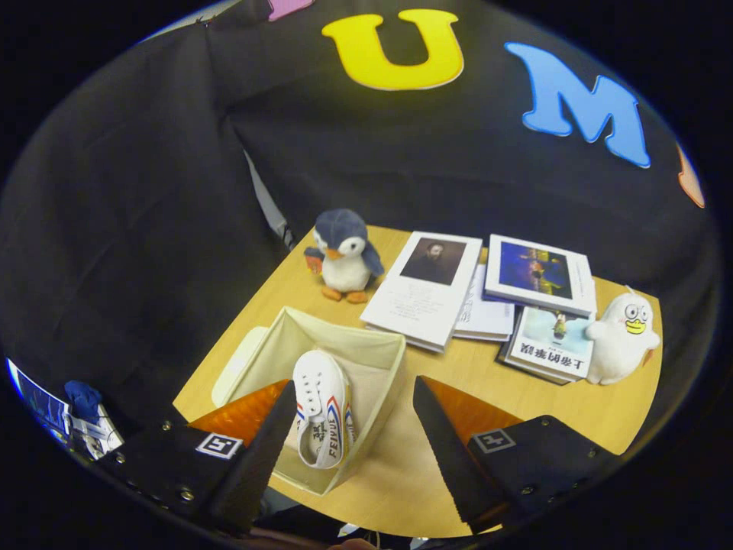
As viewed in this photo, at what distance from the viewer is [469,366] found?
0.41 m

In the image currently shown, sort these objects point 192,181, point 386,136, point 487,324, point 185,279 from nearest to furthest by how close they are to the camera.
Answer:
point 487,324, point 386,136, point 192,181, point 185,279

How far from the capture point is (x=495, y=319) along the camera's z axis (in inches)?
15.60

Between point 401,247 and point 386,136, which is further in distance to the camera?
point 401,247

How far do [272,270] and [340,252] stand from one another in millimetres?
800

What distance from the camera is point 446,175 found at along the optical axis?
566mm

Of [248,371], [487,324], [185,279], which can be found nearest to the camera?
[248,371]

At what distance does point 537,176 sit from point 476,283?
32.7 cm

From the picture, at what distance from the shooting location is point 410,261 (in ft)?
1.74

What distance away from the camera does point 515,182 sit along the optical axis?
47.7cm

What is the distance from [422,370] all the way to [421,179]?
0.53 meters

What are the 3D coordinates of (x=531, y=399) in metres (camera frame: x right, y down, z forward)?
(0.302, 0.252, 0.324)

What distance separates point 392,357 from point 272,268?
940mm

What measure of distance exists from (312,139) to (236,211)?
18.13 inches

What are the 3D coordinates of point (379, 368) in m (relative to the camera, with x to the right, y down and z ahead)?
(0.024, 0.194, 0.425)

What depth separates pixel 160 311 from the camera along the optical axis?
2.264 feet

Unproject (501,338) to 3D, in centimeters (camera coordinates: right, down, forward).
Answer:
(23.8, 12.3, 38.2)

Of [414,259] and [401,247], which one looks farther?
[401,247]

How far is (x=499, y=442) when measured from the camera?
60mm

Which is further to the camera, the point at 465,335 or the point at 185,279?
the point at 185,279

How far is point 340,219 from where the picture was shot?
438 millimetres

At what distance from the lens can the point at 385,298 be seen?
18.59 inches

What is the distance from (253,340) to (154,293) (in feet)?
1.67
